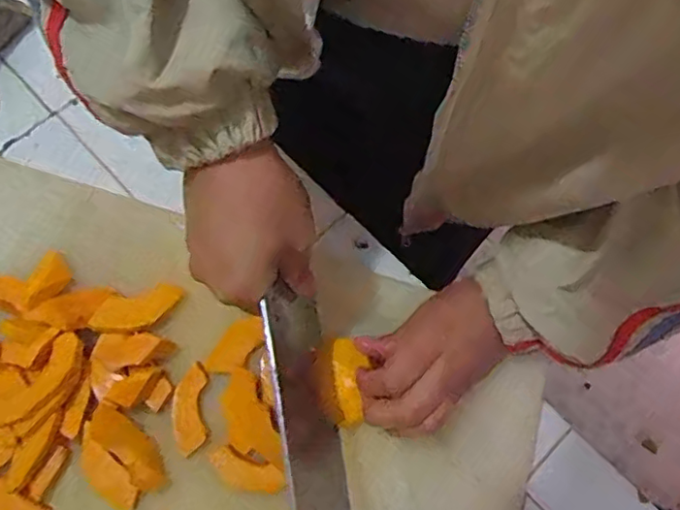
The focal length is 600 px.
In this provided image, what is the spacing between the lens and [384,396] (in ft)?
1.237

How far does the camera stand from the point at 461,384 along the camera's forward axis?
0.392 meters

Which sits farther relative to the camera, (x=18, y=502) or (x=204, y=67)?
(x=18, y=502)

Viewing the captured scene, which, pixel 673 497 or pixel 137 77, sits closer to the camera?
pixel 137 77

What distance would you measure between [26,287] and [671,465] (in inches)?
45.80

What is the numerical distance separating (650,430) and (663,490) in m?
0.110

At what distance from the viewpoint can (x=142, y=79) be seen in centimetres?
25.3

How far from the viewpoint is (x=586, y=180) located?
0.943ft

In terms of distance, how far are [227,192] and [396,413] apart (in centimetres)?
17.5

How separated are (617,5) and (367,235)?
306 mm

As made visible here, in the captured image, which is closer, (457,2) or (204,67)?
(457,2)

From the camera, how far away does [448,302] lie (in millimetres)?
398

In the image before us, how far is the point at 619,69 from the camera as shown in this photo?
0.723ft

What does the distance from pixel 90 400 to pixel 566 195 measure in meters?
0.335

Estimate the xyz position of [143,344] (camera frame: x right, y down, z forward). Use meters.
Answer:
(-0.138, 0.063, 0.419)

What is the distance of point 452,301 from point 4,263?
13.13 inches

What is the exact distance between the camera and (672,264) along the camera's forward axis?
341 mm

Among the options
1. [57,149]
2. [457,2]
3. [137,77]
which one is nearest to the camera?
[457,2]

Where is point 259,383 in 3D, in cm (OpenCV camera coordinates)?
(-5.7, 9.1, 42.2)

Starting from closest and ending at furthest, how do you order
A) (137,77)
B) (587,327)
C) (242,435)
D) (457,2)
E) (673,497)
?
(457,2) < (137,77) < (587,327) < (242,435) < (673,497)

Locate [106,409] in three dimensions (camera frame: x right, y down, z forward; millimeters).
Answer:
(-160, 106, 408)

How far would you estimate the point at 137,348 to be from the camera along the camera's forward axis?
1.370 ft

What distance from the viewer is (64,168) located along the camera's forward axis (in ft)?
1.623
